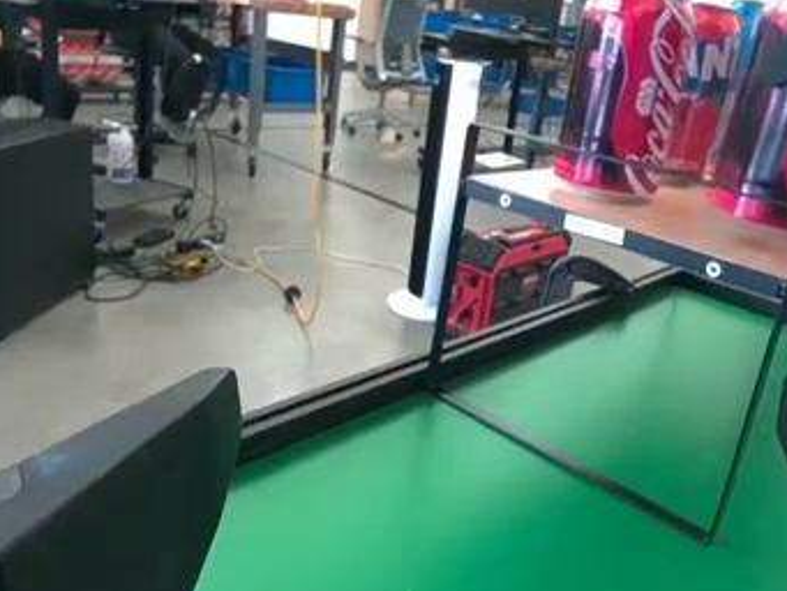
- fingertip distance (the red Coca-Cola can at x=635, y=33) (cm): 35.1
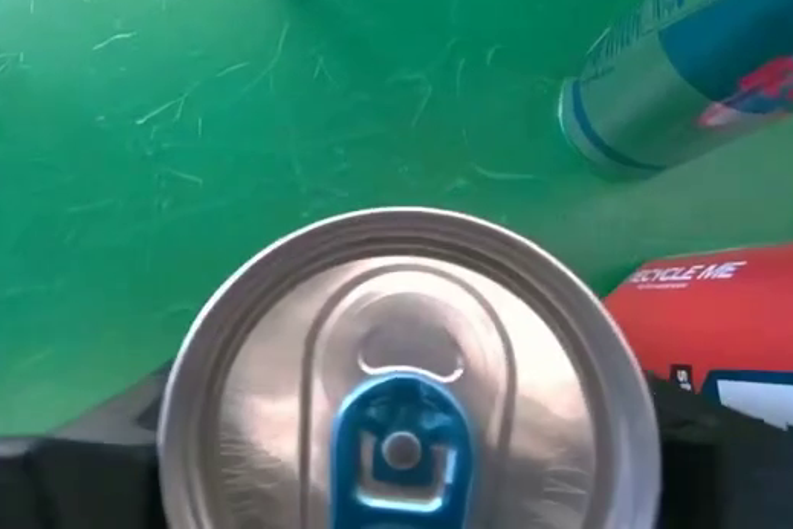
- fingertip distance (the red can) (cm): 8.1
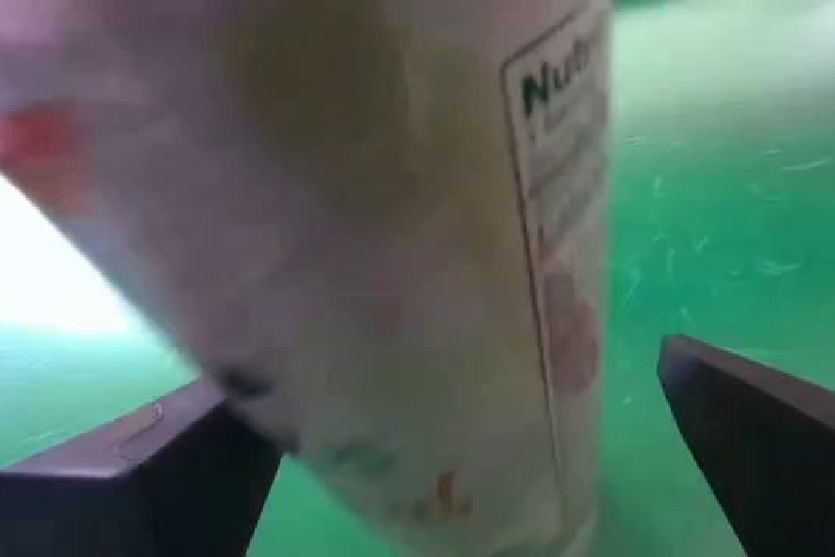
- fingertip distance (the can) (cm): 7.3
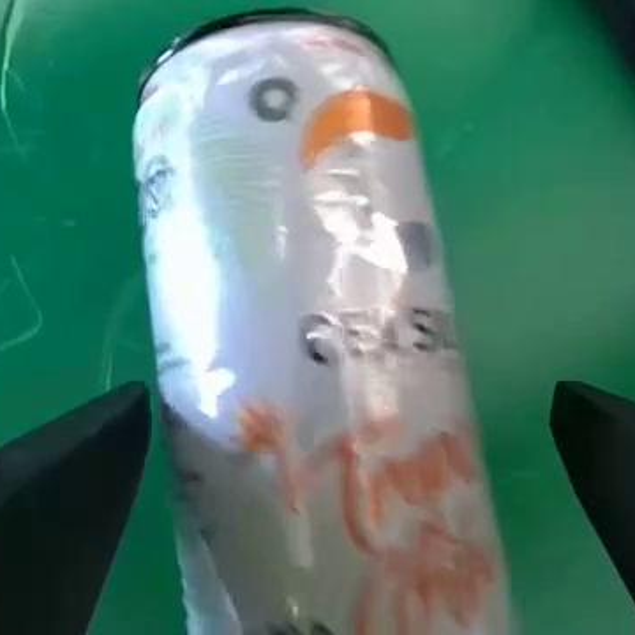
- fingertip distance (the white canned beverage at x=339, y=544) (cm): 3.2
